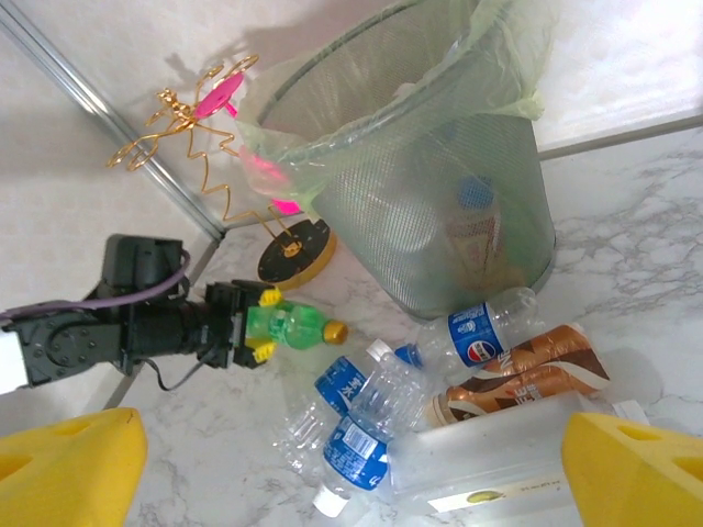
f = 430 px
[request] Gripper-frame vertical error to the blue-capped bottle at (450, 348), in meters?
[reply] 0.183 meters down.
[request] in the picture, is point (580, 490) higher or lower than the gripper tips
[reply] Lower.
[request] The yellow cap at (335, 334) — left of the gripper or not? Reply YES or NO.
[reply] YES.
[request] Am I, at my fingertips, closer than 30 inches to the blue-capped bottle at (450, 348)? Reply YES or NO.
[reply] YES.
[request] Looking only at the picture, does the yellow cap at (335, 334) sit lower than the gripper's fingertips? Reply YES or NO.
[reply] NO.
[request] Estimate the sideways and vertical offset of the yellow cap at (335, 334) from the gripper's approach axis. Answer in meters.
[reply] 0.023 meters left, then 0.219 meters down.
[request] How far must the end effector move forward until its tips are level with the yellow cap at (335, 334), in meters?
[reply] 0.371 meters.
